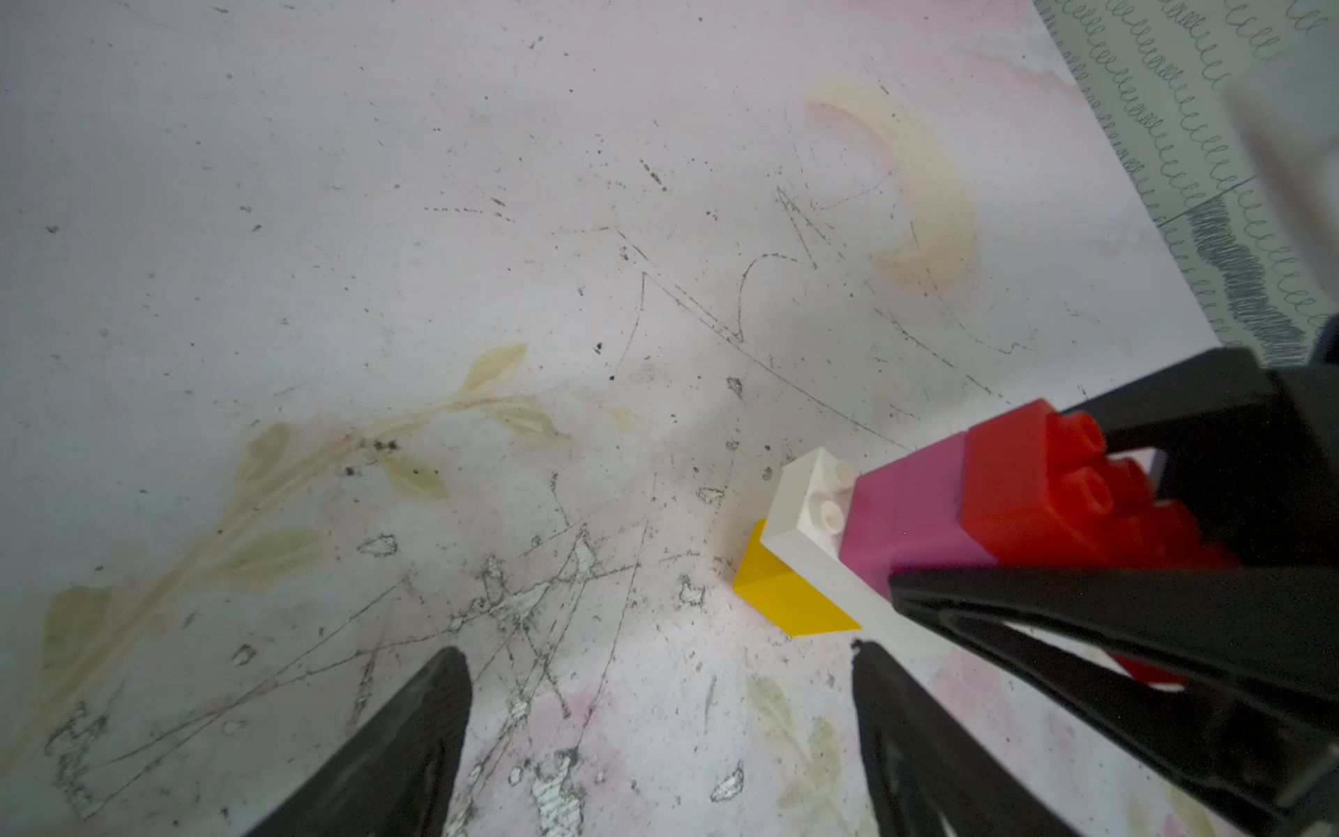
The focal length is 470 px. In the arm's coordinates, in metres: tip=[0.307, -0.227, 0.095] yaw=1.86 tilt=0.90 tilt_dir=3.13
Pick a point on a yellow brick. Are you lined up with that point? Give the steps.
Yellow brick: at (769, 585)
Spot straight below the gripper: (580, 645)
Offset right in the picture ≈ 0.064 m
Offset up in the picture ≈ 0.019 m
Picture right, in the arm's axes = (cos(yaw), sin(yaw)) = (cos(1.86), sin(1.86)) = (-0.285, 0.958)
Picture up, in the arm's axes = (-sin(yaw), cos(yaw)) = (-0.958, -0.285)
Move = offset right * picture right + offset up * picture up = 0.064 * (-0.285, 0.958) + 0.019 * (-0.958, -0.285) = (-0.036, 0.056) m
New position = tip + move = (0.307, -0.227) + (-0.036, 0.056) = (0.271, -0.171) m
Distance to move = sqrt((-0.036)^2 + 0.056^2) = 0.067 m
Lined up (within 0.02 m)? 0.067 >= 0.02, so no
